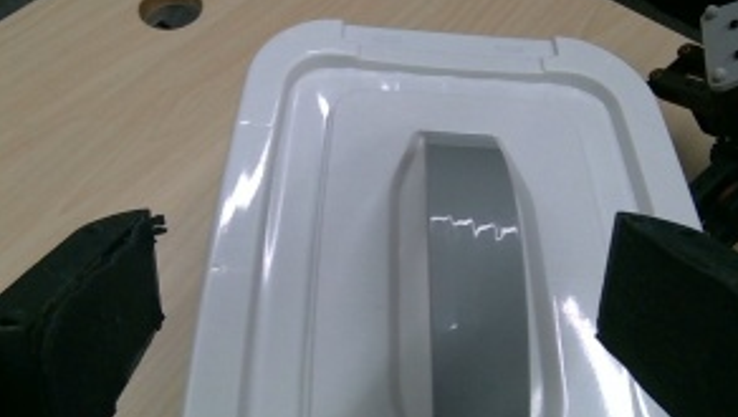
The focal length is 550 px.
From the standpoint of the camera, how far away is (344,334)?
6.73 inches

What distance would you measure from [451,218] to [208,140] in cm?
24.5

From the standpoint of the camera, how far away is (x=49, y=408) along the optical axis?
62 mm

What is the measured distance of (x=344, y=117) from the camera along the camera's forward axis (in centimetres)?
21.5

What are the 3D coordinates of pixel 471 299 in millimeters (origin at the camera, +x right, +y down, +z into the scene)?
(27, 25, 151)

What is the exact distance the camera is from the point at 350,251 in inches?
7.31

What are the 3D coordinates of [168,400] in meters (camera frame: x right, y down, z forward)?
(-0.104, 0.100, 0.276)

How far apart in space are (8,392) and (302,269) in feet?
0.409

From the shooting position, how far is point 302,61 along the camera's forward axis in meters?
0.224

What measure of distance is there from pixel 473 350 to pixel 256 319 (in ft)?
0.225

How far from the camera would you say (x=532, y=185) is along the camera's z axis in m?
0.212

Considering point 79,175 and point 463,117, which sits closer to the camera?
point 463,117

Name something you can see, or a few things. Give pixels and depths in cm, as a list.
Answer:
- glossy white plastic lid [302, 223]: 19.2 cm

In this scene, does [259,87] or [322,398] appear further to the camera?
[259,87]

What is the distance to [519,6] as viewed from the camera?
18.30 inches

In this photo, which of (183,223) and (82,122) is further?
(82,122)

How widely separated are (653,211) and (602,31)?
306 millimetres

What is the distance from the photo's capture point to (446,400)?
0.143 metres
